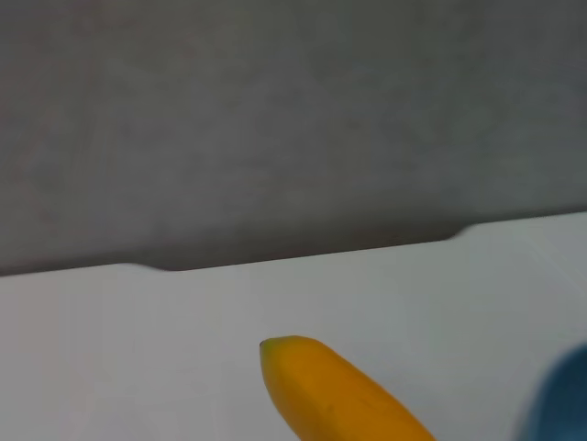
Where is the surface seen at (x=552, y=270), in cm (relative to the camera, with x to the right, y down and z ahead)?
(27.5, 4.9, 58.5)

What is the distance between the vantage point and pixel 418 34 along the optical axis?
0.510 metres

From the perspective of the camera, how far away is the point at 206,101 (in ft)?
1.699

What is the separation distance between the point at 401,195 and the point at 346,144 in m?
0.095

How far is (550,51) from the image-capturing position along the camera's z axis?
54.0 cm

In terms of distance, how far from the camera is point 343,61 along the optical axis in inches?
20.27

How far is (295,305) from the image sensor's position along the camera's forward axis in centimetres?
53.7

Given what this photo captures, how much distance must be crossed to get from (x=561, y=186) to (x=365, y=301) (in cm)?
28.4

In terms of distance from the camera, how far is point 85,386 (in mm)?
452

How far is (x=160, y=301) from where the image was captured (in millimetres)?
532

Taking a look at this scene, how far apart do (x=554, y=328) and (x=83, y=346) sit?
1.388ft

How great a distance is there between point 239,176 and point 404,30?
210mm

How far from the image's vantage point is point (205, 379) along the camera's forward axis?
462mm

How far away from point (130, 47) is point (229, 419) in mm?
316

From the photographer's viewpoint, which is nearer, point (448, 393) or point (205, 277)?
point (448, 393)

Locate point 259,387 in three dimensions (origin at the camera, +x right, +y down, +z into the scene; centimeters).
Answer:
(-2.3, 13.4, 45.8)

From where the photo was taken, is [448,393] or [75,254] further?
[75,254]

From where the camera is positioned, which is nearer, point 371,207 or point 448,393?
point 448,393

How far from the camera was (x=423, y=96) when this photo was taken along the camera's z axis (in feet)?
1.797

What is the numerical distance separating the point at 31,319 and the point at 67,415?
0.381 feet

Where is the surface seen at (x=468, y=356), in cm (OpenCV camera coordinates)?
(15.7, 11.6, 48.8)
